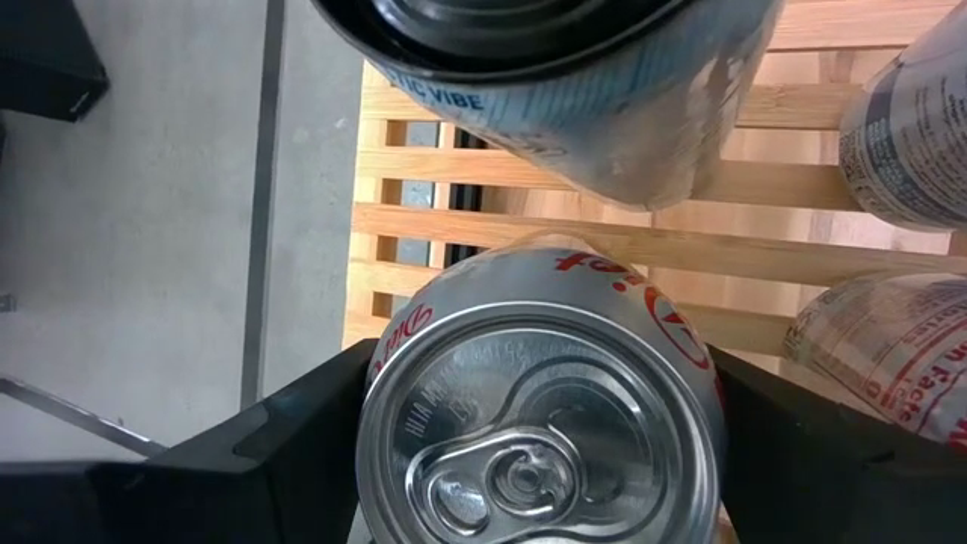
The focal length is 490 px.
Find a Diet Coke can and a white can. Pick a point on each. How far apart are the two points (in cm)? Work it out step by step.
Diet Coke can: at (541, 425), depth ≈ 7.6 cm
White can: at (878, 333), depth ≈ 10.5 cm
Offset across the image ≈ 7.7 cm
Depth offset = 10.5 - 7.6 = 2.9 cm
Straight-line distance = √(offset across the image² + depth offset²) = √(7.7² + 2.9²) = 8.2 cm
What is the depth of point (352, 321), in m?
0.24
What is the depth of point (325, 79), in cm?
140.0
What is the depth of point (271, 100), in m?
1.48
